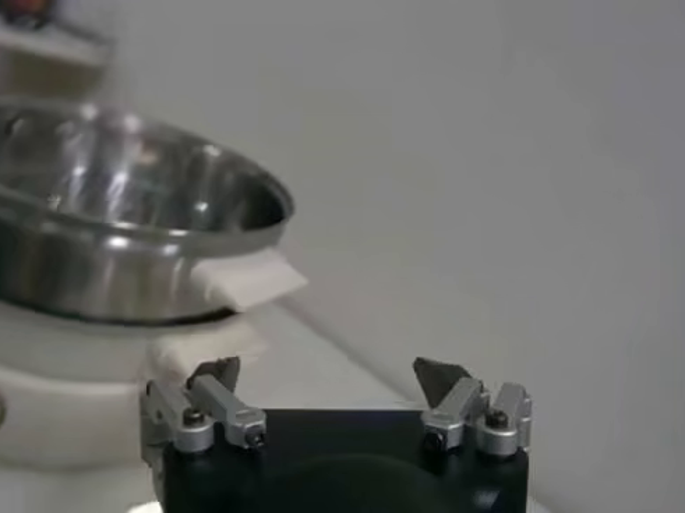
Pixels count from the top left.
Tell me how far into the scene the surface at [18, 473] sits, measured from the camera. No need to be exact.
12 in, roughly.
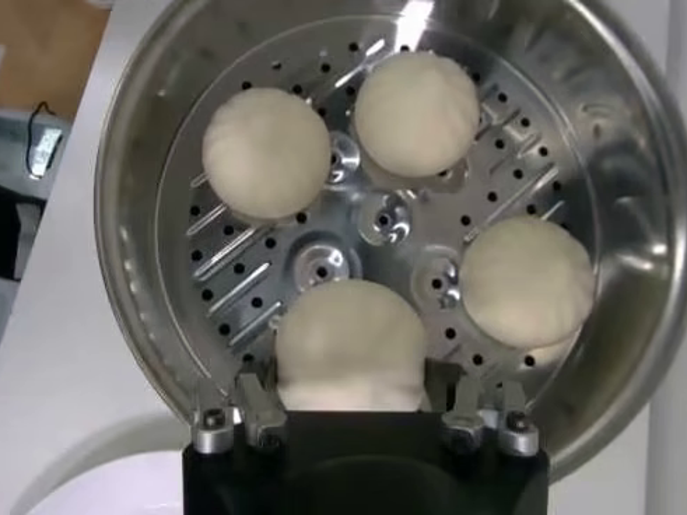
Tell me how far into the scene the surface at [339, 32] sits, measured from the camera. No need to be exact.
12 in, roughly.
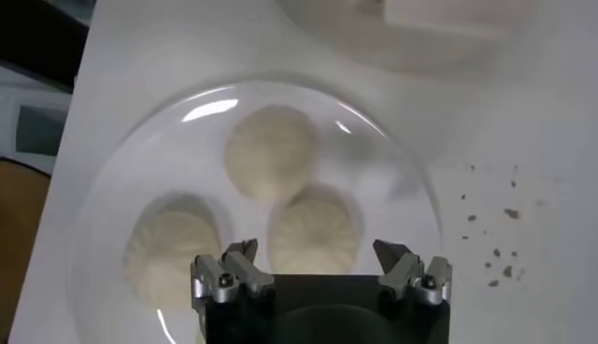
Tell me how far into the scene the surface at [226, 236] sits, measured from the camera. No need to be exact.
11 in, roughly.
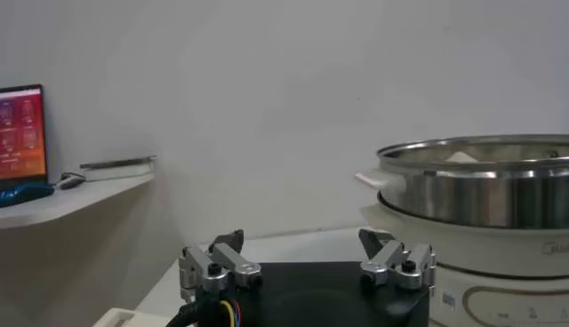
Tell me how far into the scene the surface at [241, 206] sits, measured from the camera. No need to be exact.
30 in, roughly.
